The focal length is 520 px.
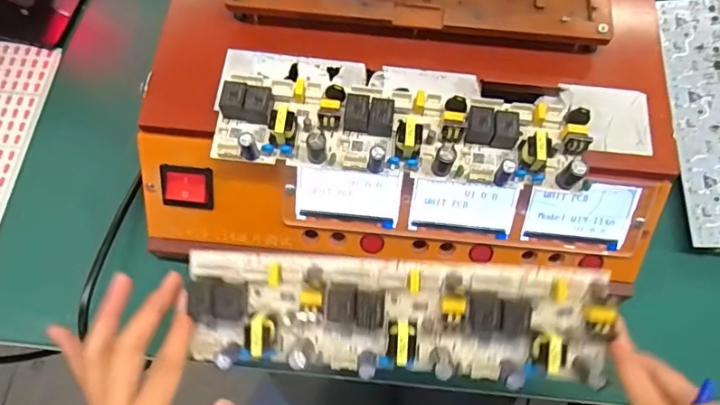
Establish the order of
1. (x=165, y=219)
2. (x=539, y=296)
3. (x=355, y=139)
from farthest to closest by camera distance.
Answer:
1. (x=165, y=219)
2. (x=355, y=139)
3. (x=539, y=296)

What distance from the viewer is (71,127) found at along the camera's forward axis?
47.3 cm

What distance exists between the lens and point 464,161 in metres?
0.338

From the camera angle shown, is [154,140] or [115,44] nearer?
[154,140]

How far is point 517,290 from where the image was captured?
0.965ft

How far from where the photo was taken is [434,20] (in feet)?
1.180

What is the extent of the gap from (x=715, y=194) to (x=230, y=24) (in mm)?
396

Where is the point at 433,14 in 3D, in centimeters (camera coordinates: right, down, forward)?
(5.1, -13.1, 36.2)

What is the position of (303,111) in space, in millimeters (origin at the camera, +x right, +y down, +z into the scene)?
(-38, -61, 347)

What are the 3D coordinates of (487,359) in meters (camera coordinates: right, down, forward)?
(0.074, 0.090, 0.299)

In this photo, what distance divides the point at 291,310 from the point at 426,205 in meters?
0.120

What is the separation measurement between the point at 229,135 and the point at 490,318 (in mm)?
199

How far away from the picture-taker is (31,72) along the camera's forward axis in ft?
1.511

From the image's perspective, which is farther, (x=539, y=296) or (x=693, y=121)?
(x=693, y=121)

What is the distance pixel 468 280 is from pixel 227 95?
189 mm

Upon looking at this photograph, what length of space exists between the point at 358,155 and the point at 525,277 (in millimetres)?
124

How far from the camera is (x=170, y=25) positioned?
14.72 inches

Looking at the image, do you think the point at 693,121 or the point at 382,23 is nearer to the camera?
the point at 382,23

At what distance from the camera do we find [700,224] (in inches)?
16.05

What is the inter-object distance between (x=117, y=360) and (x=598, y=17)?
37.6 centimetres

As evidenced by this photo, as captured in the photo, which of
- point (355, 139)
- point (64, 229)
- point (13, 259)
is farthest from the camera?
point (64, 229)

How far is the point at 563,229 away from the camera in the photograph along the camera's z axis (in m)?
0.366

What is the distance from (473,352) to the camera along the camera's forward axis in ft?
0.985
